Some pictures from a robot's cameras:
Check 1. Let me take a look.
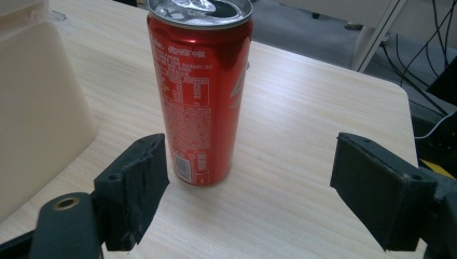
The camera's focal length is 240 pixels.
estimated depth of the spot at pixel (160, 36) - 11 centimetres
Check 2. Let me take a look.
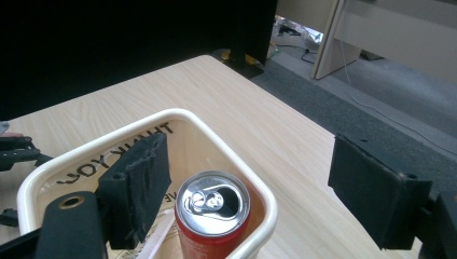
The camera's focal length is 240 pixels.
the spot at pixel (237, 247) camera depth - 17 centimetres
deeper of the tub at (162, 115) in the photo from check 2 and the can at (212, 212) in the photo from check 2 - the tub
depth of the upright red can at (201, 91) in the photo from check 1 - 13 centimetres
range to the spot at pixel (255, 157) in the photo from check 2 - 40 centimetres
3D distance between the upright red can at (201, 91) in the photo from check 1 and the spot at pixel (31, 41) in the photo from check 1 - 12 centimetres
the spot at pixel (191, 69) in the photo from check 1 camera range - 12 centimetres
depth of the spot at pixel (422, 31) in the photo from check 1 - 124 centimetres
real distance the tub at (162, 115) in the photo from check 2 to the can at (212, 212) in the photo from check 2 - 12 centimetres
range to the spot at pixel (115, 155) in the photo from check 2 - 23 centimetres
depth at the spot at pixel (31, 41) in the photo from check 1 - 15 centimetres
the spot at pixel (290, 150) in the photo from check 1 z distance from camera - 25 centimetres
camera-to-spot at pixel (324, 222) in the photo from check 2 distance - 32 centimetres
